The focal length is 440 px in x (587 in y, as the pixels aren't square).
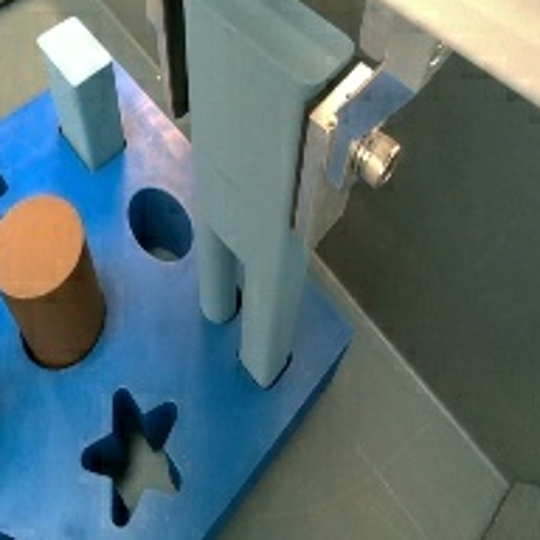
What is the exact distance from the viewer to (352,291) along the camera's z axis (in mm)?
300

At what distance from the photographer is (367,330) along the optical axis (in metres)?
0.296

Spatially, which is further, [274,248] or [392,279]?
[392,279]

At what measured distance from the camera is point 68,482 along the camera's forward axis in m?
0.189

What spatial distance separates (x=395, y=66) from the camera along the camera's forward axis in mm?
93

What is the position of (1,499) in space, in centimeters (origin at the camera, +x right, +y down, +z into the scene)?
(-11.6, 7.5, 18.2)

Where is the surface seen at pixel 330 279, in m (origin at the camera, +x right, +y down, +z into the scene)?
(0.041, 0.005, 0.306)

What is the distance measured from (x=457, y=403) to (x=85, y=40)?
265 mm

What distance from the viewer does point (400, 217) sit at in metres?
0.261

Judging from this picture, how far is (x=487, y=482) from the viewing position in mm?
266

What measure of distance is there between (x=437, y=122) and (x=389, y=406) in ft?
0.421

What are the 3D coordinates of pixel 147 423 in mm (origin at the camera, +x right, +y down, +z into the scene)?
(-60, 56, 213)

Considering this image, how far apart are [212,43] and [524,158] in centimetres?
15.9

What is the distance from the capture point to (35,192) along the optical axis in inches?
9.69

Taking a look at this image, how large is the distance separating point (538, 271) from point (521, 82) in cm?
17.6

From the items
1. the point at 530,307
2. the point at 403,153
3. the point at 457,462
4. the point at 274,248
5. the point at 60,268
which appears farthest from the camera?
the point at 457,462

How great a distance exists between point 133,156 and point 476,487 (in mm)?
249

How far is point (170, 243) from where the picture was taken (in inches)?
11.38

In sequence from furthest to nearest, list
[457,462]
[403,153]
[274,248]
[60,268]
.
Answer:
[457,462] > [403,153] > [60,268] > [274,248]

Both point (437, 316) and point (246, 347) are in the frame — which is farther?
point (437, 316)

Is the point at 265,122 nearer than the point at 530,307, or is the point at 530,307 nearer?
the point at 265,122

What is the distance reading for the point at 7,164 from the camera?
0.825 ft

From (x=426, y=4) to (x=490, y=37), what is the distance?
0.035 feet
